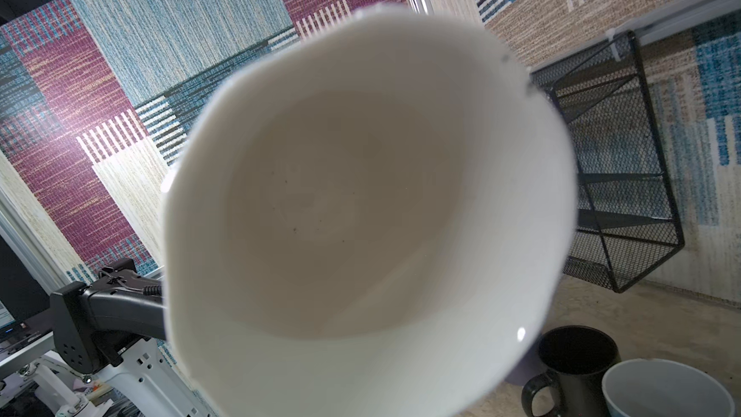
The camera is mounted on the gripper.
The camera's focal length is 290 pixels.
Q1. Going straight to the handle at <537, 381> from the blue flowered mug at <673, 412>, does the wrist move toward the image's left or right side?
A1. Left

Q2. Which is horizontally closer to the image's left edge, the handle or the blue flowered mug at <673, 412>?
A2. The handle

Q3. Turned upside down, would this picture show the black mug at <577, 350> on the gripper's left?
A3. Yes

